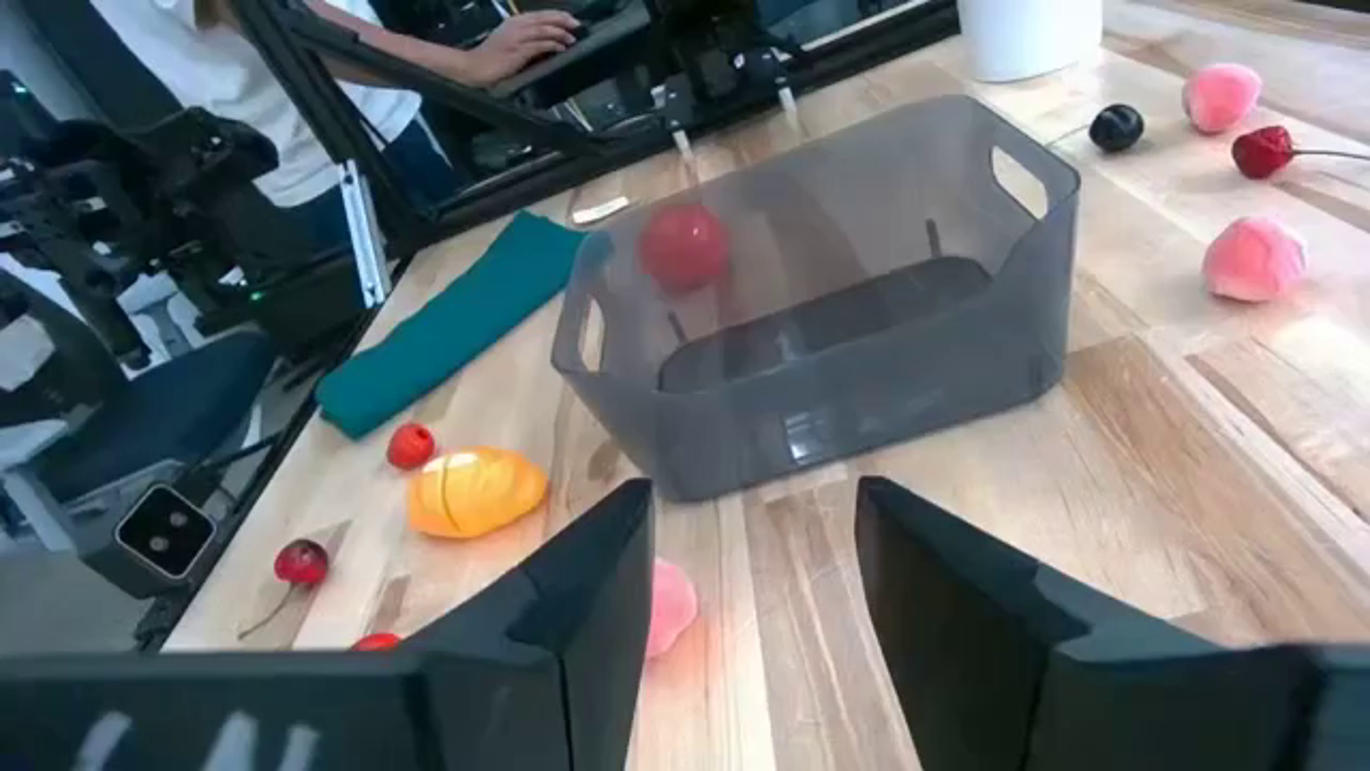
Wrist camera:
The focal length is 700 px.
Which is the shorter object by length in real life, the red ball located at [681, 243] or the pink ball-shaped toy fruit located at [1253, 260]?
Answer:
pink ball-shaped toy fruit
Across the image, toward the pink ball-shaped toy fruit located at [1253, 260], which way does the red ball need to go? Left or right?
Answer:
right
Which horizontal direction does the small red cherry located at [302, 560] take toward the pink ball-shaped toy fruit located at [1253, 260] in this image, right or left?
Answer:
right
